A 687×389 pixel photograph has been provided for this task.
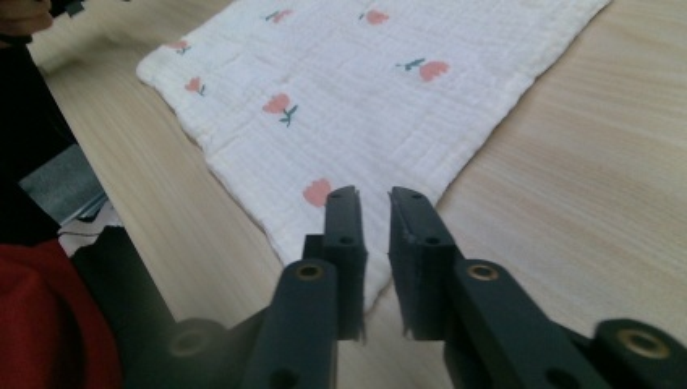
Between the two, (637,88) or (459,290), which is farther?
(637,88)

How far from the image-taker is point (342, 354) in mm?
125

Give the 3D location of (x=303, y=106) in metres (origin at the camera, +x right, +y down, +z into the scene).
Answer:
(-0.023, -0.053, 0.211)

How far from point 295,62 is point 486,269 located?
0.208 meters

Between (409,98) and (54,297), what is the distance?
0.887 ft

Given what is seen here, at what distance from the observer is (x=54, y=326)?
224 mm

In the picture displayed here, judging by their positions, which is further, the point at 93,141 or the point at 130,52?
the point at 130,52

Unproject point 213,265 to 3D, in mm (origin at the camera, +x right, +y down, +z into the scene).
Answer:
(-60, 33, 163)

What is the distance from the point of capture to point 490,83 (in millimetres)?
183

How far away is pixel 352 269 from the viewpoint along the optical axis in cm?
7.5

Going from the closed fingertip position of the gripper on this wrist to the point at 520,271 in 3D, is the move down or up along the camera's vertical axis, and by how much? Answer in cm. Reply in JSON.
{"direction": "down", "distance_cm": 2.1}

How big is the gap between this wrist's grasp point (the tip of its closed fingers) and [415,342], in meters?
0.048

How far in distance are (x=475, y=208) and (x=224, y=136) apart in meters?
0.151

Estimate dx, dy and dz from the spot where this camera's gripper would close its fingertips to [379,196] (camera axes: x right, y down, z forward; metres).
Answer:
(0.008, -0.005, 0.047)

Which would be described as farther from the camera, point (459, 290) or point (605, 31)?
point (605, 31)

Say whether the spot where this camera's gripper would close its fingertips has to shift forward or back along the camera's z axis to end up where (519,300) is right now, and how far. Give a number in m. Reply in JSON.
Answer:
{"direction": "back", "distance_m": 0.052}

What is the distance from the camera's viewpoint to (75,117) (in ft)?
0.935

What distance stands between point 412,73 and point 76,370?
27.5 centimetres

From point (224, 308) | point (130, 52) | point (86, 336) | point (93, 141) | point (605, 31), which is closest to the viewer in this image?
point (224, 308)

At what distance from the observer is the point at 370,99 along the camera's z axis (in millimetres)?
199

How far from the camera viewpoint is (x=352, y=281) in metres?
0.075

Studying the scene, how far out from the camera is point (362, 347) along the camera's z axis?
12.5 cm

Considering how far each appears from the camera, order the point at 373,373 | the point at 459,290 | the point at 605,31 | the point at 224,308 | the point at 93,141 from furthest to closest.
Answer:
1. the point at 93,141
2. the point at 605,31
3. the point at 224,308
4. the point at 373,373
5. the point at 459,290

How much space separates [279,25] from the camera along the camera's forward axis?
0.274 meters

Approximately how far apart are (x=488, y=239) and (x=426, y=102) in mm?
84

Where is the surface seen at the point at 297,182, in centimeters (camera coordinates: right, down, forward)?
(-2.3, -0.6, 17.8)

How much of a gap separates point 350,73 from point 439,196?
10.6 cm
